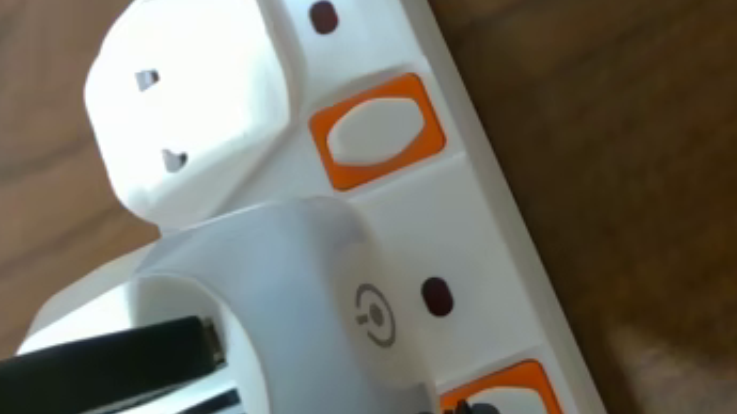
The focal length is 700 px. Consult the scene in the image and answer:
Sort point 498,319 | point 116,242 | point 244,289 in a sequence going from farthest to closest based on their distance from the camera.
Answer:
point 116,242 → point 498,319 → point 244,289

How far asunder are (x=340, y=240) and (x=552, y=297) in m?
0.048

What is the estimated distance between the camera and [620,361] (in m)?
0.125

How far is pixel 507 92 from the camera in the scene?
13.6cm

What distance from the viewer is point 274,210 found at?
10.1 centimetres

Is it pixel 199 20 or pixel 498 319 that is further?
pixel 199 20

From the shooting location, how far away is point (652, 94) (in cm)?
12.3

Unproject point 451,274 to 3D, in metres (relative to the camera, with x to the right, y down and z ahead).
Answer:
(0.015, 0.012, 0.118)

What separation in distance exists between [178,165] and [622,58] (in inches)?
3.45

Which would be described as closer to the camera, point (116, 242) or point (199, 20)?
point (199, 20)

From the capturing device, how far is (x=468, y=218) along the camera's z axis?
0.119 meters

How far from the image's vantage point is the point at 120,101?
5.74 inches

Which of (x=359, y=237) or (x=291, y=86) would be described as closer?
(x=359, y=237)

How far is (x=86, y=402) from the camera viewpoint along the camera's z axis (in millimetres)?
80

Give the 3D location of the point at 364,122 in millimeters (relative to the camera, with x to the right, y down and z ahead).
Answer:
(0, -15, 125)

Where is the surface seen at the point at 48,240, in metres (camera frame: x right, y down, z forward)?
(-0.088, 0.009, 0.200)

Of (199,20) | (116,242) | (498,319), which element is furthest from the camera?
(116,242)

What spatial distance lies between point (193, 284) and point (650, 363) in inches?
3.21

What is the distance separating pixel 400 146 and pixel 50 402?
2.71 inches

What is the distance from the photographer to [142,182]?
14.3 cm

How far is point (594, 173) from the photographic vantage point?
12.8 centimetres

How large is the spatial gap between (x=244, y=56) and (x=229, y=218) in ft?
0.130

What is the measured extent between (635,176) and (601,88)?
18 mm
